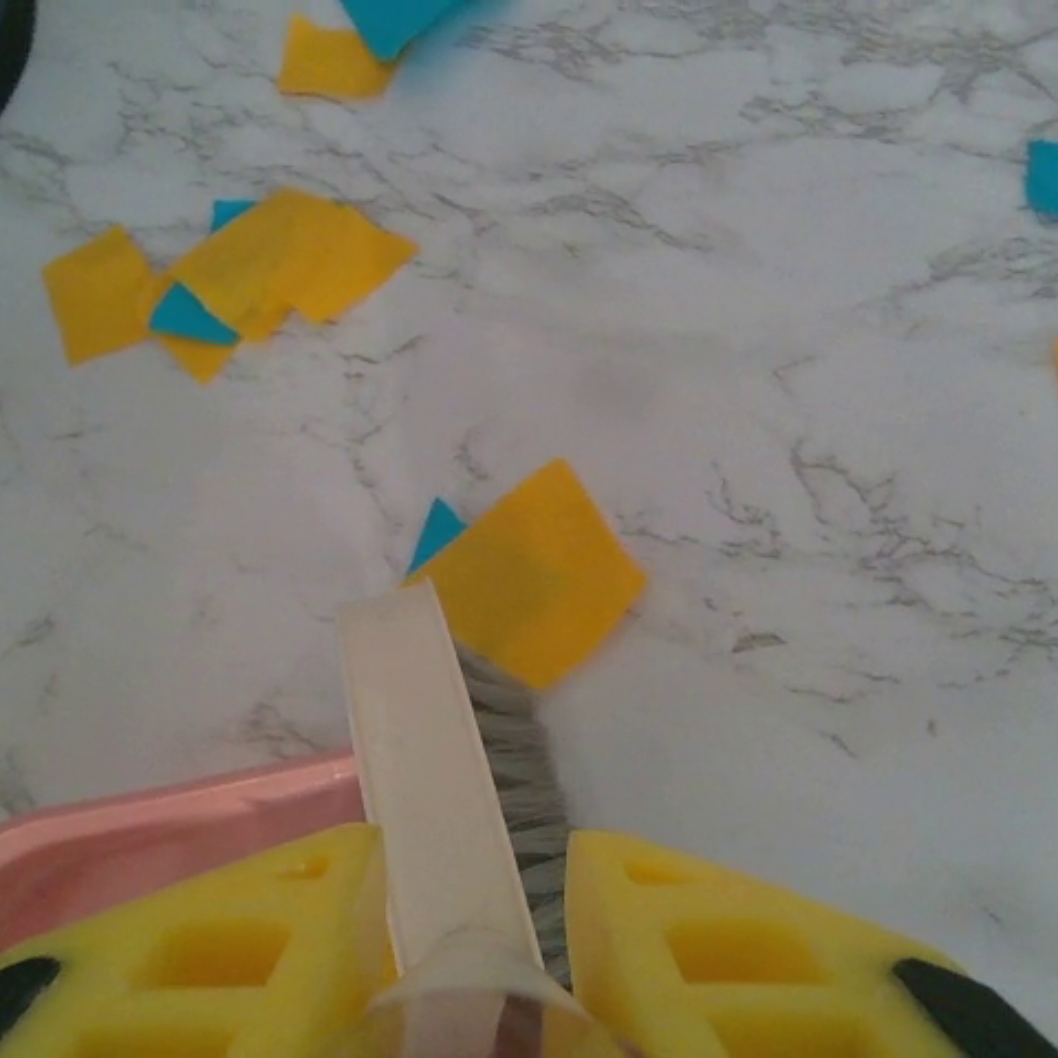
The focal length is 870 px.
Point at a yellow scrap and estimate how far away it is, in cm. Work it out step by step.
Location: (530, 569)
Edges: (481, 514), (592, 653)
Span in the image = √((592 - 481)² + (653 - 514)²) = 178 px
True span ≈ 5.5 cm
Distance = focal length · true span / span in the image = 870 · 5.5 / 178 = 26.9 cm
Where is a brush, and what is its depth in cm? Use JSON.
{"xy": [439, 772], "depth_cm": 15.8}
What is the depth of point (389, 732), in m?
0.165
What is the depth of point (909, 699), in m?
0.231
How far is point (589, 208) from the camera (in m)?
0.303
